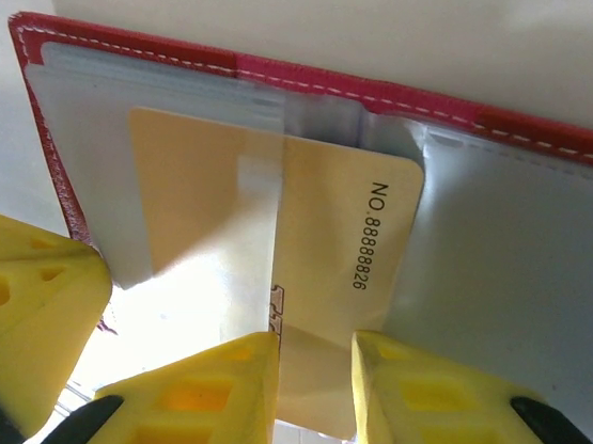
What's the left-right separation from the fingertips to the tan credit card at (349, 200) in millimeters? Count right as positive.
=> +5
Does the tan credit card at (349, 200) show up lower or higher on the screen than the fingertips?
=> higher
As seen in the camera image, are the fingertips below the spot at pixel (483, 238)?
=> yes
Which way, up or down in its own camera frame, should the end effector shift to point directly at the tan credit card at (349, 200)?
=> up
